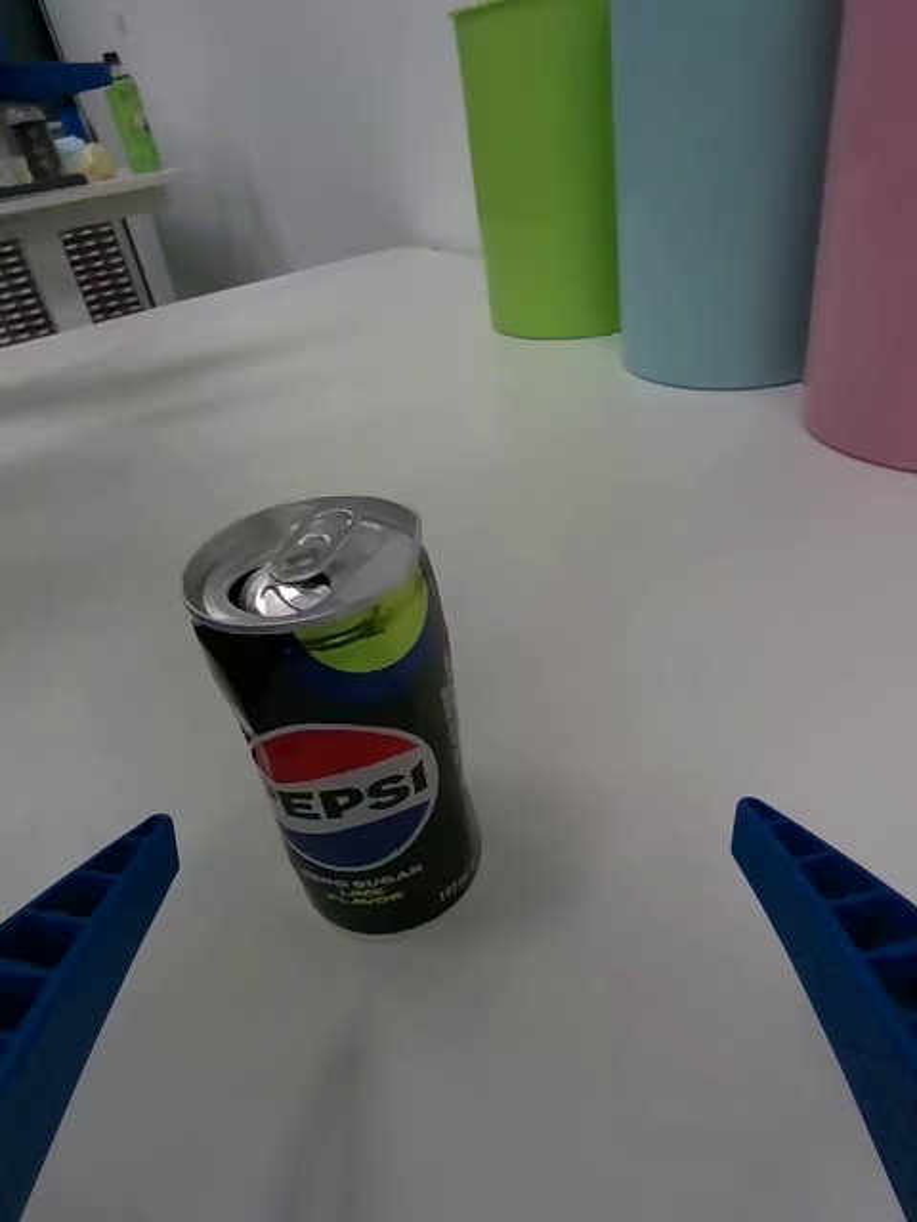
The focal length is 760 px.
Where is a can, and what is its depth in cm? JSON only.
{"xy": [335, 655], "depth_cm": 14.2}
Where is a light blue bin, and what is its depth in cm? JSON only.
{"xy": [721, 138], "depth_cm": 39.3}
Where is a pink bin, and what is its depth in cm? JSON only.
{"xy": [860, 371], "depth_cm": 35.5}
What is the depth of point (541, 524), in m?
0.364
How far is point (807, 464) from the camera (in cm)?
37.7
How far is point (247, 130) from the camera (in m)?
1.452
